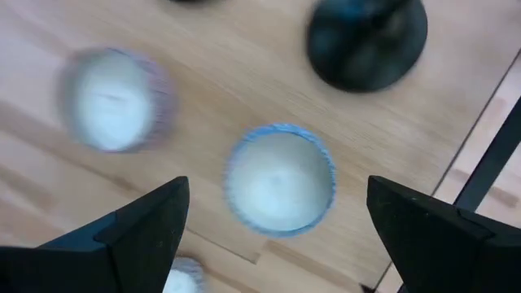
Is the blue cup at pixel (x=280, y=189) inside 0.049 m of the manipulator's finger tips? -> yes
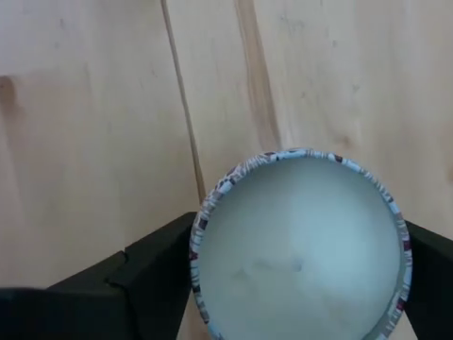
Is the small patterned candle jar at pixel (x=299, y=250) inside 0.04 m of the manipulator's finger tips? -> yes
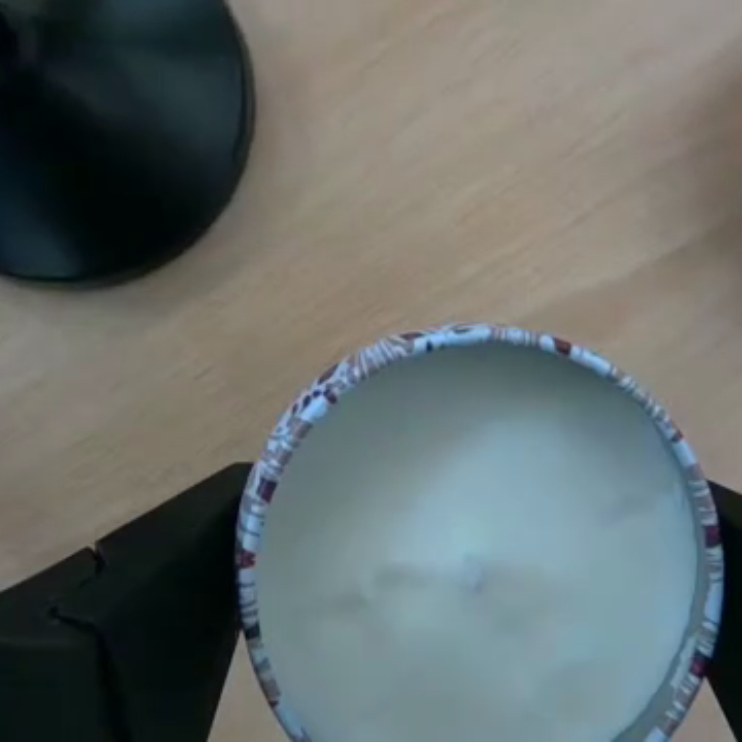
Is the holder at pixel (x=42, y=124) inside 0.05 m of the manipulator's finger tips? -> no
